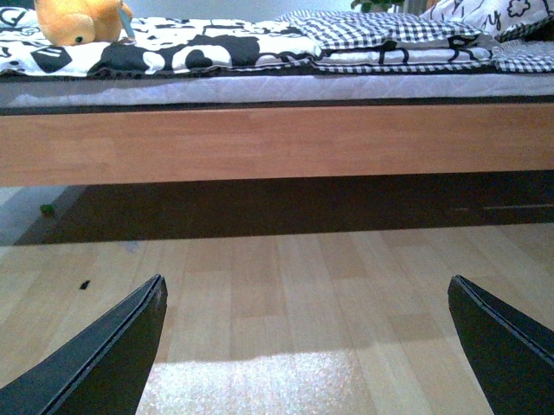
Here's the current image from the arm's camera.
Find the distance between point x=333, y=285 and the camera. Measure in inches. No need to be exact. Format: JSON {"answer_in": 34}
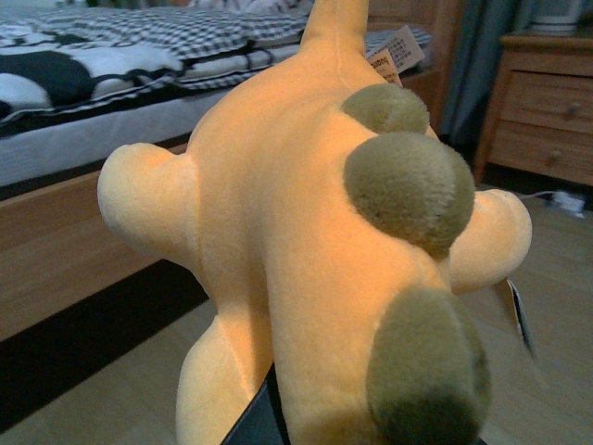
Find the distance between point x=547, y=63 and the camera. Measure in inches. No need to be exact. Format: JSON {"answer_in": 51}
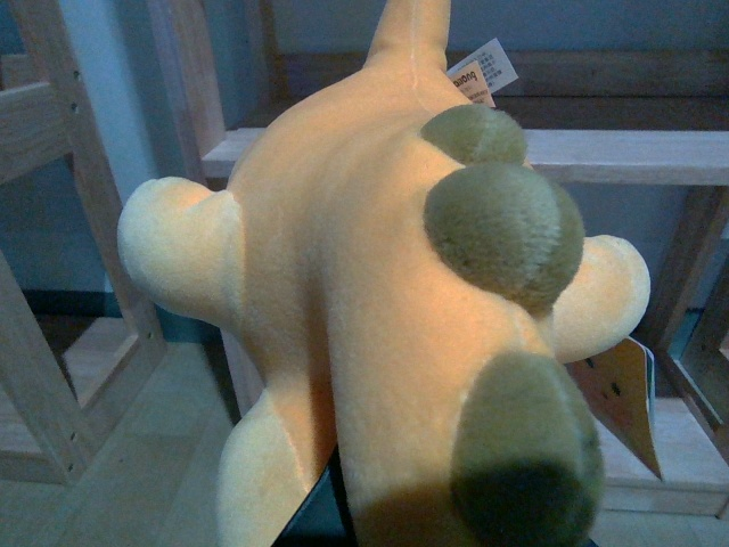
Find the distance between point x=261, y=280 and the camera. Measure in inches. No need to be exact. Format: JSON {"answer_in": 4}
